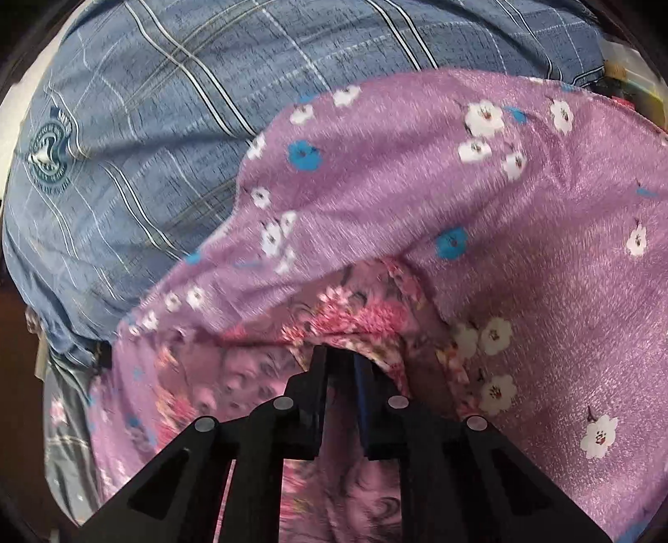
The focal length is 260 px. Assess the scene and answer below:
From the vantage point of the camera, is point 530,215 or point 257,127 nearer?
point 530,215

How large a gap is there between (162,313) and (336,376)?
0.203m

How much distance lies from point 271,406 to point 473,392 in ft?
0.299

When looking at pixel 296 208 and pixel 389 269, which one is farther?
pixel 296 208

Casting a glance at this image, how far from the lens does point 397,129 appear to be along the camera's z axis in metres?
0.134

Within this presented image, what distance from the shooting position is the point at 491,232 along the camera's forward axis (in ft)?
0.405

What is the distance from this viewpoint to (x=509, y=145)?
0.111 m

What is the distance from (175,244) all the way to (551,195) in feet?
1.079

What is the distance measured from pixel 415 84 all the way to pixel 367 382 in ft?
0.553

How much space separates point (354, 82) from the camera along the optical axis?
15.1 cm

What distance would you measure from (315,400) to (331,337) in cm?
4.5

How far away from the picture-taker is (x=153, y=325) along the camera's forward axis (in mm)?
218

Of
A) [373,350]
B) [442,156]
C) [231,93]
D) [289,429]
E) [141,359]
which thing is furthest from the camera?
[141,359]

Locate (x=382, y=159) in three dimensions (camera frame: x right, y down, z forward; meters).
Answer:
(0.030, -0.070, 0.149)

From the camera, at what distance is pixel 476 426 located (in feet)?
0.204

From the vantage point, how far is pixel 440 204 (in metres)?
0.132

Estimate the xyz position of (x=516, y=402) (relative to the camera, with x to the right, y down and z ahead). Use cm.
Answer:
(8.5, 6.0, 8.6)

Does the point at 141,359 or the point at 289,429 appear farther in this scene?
the point at 141,359

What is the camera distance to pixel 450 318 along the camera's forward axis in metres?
0.120

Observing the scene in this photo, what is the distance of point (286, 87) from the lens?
0.524 feet

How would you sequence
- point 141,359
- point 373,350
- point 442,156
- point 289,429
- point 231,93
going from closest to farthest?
point 289,429 → point 373,350 → point 442,156 → point 231,93 → point 141,359

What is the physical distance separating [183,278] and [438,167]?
228 mm

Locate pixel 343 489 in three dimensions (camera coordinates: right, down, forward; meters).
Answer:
(0.004, 0.106, 0.093)
